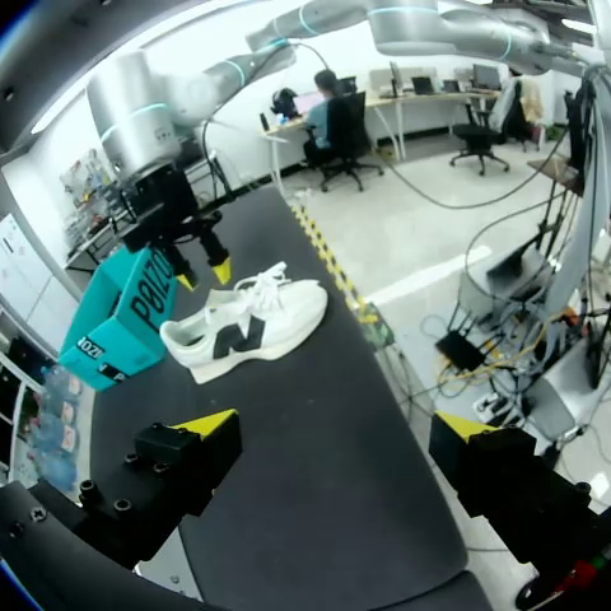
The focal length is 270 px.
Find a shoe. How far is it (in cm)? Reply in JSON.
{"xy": [269, 315], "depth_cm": 41.1}
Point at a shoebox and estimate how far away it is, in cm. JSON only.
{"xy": [113, 343], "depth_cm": 41.0}
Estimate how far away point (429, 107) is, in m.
2.903
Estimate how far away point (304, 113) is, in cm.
232.5
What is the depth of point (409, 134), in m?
3.174
